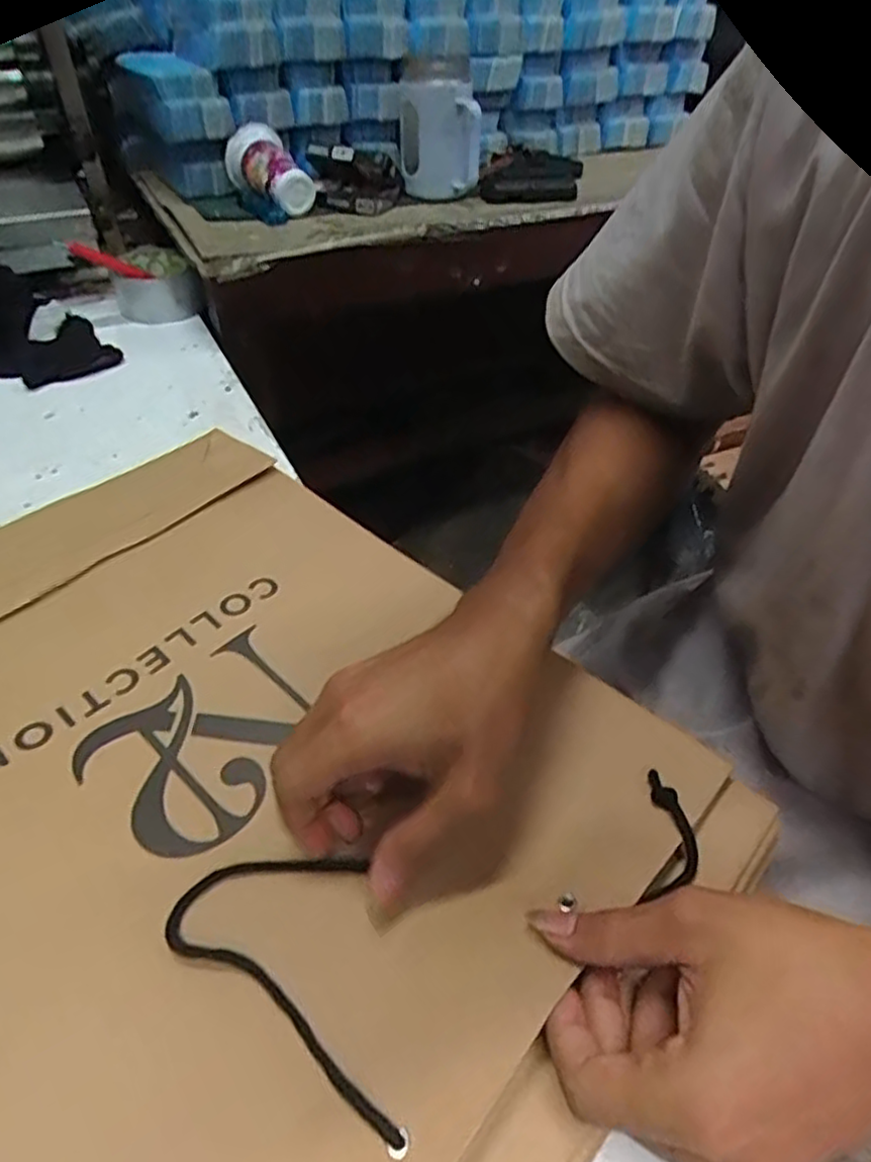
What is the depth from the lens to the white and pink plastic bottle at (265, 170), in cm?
72.8
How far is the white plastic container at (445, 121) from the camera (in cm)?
77.6
